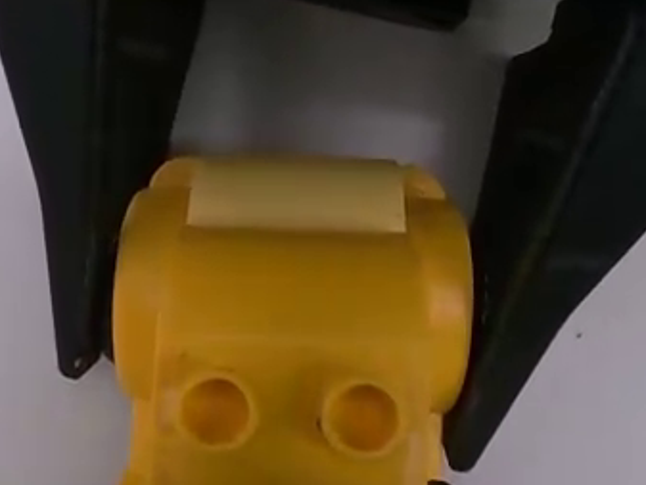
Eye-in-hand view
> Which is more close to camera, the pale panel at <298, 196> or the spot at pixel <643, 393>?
pale panel at <298, 196>
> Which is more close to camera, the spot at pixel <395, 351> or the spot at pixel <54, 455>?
spot at pixel <395, 351>
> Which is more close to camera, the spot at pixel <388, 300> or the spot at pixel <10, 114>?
spot at pixel <388, 300>
